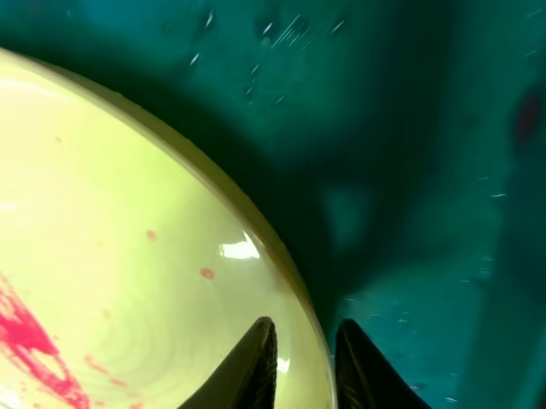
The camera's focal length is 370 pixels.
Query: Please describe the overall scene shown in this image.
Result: A pale yellow, glossy dish with a curved rim and pinkish-red stains occupies the left side of the view. It lies against a teal surface marked with what appear to be droplets and reflections. Two dark gripper fingers extend from the bottom edge toward the rim of the dish.
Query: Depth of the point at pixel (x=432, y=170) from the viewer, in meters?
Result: 0.083
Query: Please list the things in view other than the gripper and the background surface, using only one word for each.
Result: Dish
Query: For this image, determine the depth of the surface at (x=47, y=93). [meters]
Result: 0.096
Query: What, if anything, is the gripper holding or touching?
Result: The gripper's fingers are on either side of the rim of the pale yellow dish, although it is unclear whether they are touching it.
